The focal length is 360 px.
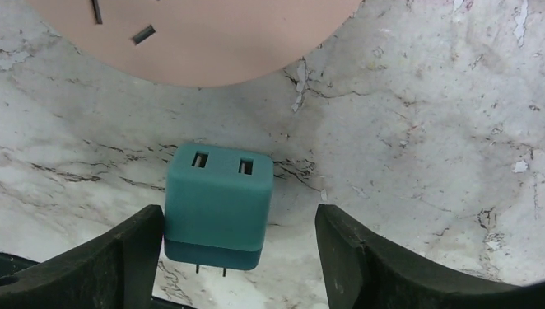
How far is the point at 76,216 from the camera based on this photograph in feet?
0.557

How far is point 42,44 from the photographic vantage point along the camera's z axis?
0.419ft

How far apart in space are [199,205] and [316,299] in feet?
0.350

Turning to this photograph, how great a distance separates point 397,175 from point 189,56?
0.102 m

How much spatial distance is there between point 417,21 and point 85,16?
10.5cm

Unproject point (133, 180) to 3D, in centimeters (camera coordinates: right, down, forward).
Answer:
(-6.3, 1.2, 15.9)

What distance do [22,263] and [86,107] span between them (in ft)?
0.365

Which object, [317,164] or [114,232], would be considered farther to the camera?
[317,164]

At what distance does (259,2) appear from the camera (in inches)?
3.77

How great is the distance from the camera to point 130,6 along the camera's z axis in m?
0.095

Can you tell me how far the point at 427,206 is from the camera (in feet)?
0.542

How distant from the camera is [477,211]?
0.547 ft

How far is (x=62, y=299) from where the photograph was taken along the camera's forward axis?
0.066 meters

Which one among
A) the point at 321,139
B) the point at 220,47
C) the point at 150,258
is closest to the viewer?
the point at 220,47

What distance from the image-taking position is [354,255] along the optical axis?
97mm

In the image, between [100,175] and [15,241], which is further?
[15,241]

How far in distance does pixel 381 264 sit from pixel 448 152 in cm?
8.6

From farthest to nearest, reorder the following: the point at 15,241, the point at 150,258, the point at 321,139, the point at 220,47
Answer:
the point at 15,241 → the point at 321,139 → the point at 150,258 → the point at 220,47

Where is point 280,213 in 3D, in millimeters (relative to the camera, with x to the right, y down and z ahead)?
(3, 28, 168)

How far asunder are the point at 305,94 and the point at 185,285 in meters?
0.127

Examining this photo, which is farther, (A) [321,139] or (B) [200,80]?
(A) [321,139]

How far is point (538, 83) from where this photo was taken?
0.136 metres

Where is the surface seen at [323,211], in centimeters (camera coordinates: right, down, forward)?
(2.0, 2.2, 13.7)
